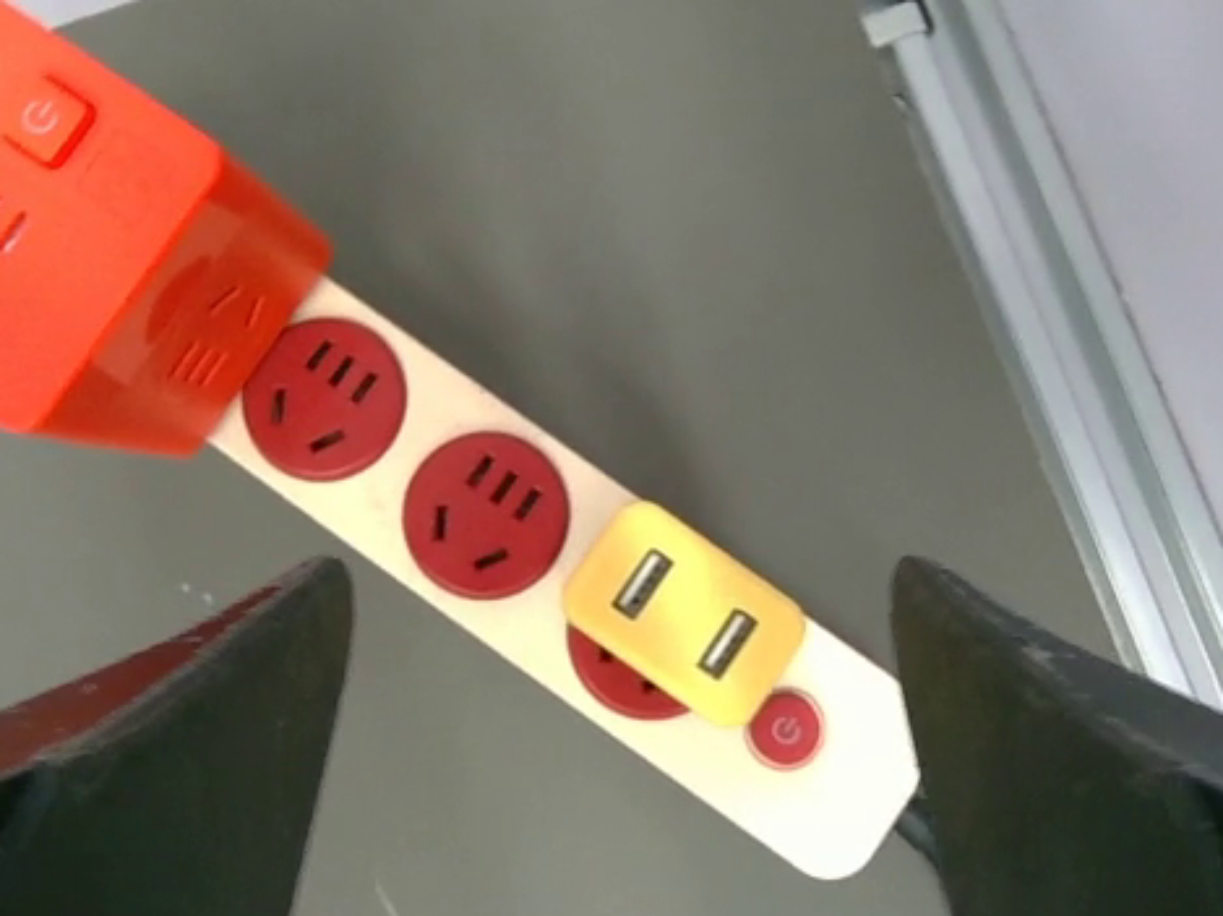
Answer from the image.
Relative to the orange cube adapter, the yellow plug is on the right in the image.
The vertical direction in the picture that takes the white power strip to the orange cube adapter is up.
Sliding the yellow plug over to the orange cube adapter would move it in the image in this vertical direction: up.
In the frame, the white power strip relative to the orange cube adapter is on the right.
